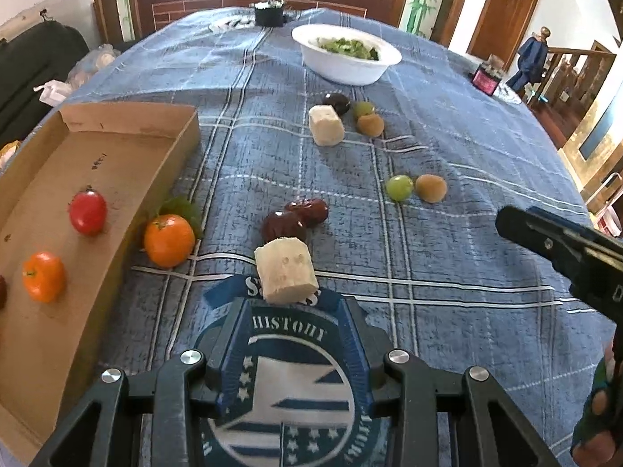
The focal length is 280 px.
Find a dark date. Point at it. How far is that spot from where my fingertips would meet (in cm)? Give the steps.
Where the fingertips would meet: pixel (294, 305), depth ~ 13.1 cm
Dark date: pixel (311, 212), depth ~ 19.1 cm
Forward = object depth - fingertip depth = 19.1 - 13.1 = 6.0 cm
Right of the fingertips ~ 1.2 cm
Down from the fingertips ~ -5.0 cm
Total distance = sqrt(forward**2 + right**2 + down**2) = sqrt(6.0**2 + 1.2**2 + (-5.0)**2) = 7.9 cm
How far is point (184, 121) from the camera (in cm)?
22.0
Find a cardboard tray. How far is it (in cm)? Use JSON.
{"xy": [125, 149], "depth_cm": 22.5}
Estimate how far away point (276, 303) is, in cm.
16.2
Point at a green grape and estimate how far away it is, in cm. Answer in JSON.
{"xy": [400, 185], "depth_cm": 21.4}
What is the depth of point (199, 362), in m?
0.073
